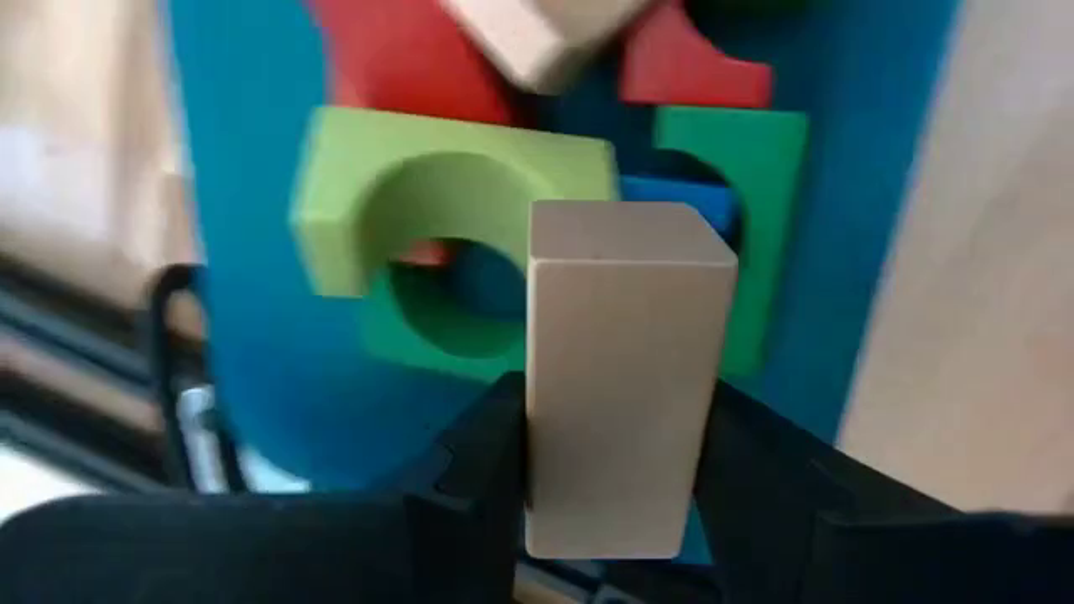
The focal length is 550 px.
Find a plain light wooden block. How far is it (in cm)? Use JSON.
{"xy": [631, 260], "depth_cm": 7.3}
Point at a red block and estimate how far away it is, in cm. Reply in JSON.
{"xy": [680, 72], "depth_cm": 9.8}
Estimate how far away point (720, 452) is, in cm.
8.4
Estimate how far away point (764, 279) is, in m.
0.110
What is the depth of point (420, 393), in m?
0.138
